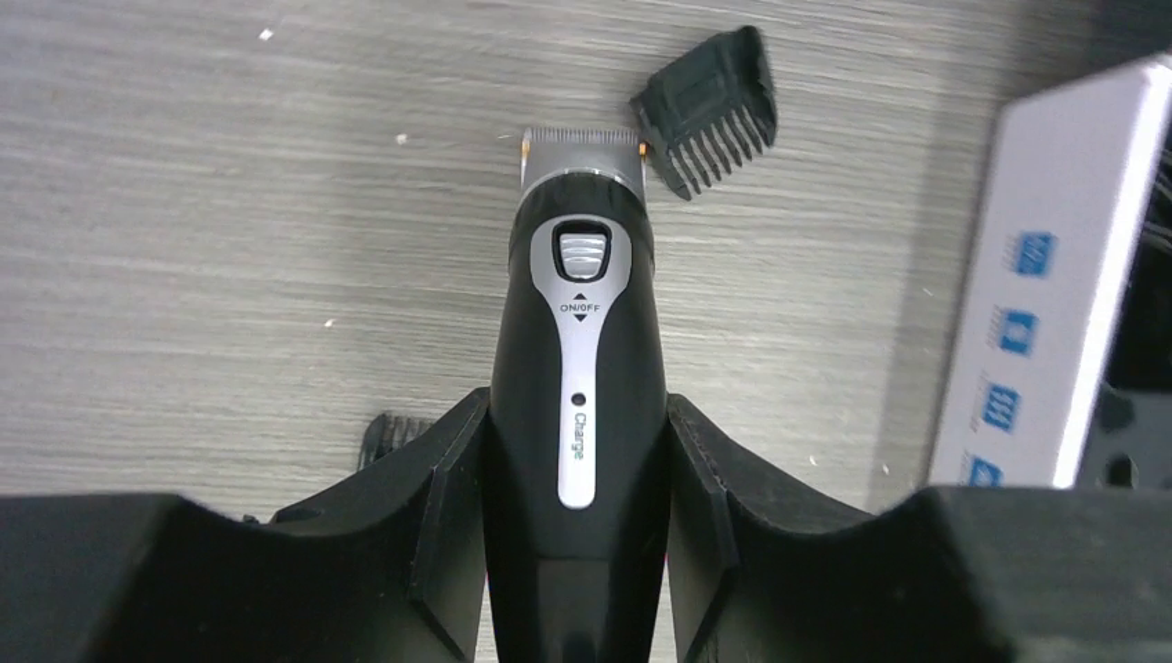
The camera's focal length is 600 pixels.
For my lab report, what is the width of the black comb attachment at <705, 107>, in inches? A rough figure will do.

2

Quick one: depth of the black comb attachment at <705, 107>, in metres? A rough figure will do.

0.21

